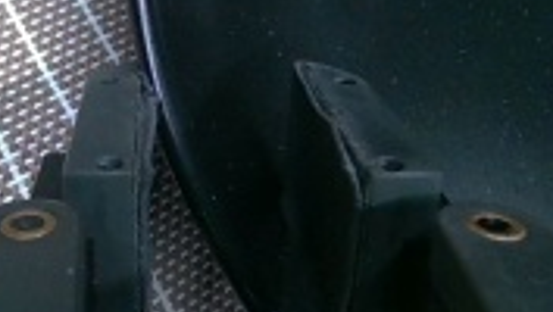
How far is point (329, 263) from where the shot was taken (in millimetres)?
89

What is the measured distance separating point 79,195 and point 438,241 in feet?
0.13

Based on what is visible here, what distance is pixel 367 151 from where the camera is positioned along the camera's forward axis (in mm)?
82

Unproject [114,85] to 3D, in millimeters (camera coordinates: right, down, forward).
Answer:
(-23, -10, 95)

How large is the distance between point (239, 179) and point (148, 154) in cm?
2.1

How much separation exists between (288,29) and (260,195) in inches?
1.46

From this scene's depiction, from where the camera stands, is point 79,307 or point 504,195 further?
point 504,195

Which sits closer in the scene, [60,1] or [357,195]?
[357,195]

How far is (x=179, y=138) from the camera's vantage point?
98 mm

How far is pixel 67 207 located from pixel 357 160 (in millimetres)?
33

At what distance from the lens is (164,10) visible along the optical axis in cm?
10.6

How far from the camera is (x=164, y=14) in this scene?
10.5 cm

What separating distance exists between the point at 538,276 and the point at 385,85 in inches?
3.02

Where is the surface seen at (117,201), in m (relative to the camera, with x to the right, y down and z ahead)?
(-0.018, 0.005, 0.075)

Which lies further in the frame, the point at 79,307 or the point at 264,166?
the point at 264,166

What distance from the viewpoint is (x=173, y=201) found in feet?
0.33

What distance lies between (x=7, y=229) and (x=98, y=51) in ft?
0.17

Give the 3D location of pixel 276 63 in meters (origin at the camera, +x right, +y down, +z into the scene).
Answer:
(0.000, -0.017, 0.124)

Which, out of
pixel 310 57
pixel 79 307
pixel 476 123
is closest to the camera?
pixel 79 307

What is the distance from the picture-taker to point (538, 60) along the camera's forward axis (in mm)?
170

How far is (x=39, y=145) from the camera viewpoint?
0.11 m

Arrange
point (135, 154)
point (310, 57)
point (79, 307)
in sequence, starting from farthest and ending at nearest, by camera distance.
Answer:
1. point (310, 57)
2. point (135, 154)
3. point (79, 307)

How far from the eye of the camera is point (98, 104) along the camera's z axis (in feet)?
0.29
